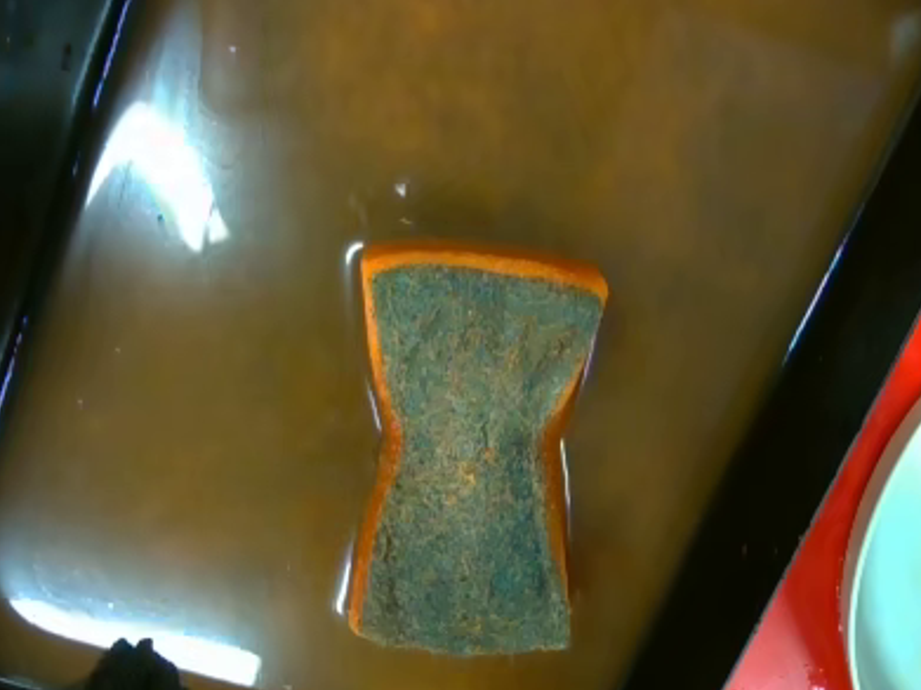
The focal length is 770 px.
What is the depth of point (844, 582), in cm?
21.9
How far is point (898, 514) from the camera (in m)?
0.22
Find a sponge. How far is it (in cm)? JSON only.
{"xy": [472, 455], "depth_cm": 16.9}
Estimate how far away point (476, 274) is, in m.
0.16
